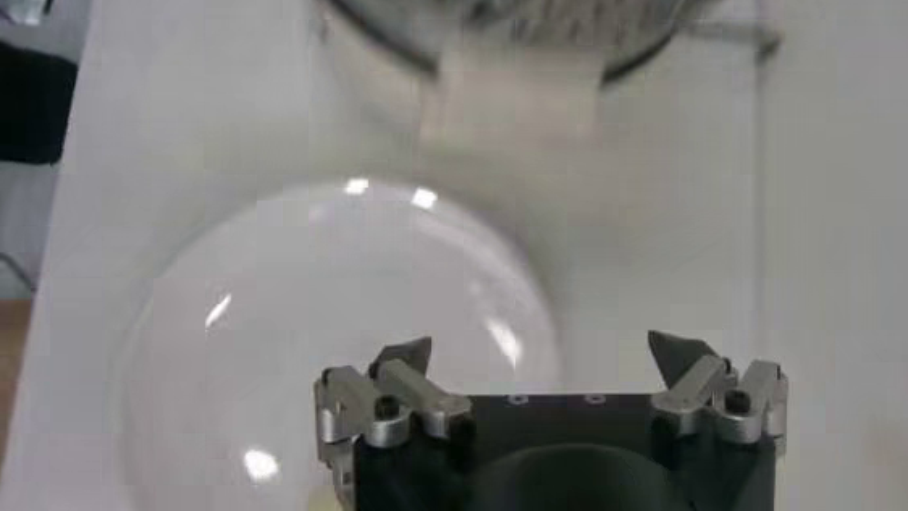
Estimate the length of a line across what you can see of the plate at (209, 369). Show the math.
Real size: about 28.8 cm
Edges: (130, 423), (508, 247)
Size in the image = sqrt((508 - 130)^2 + (423 - 247)^2) = 417 px
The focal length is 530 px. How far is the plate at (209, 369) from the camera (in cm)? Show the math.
Depth = focal length * real size / size in the image = 530 * 28.8 / 417 = 36.6 cm
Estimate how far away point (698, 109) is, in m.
0.52
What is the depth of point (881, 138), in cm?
39.9
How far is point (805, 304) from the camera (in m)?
0.46
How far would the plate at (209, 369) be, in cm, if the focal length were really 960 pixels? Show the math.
Depth = focal length * real size / size in the image = 960 * 28.8 / 417 = 66.3 cm
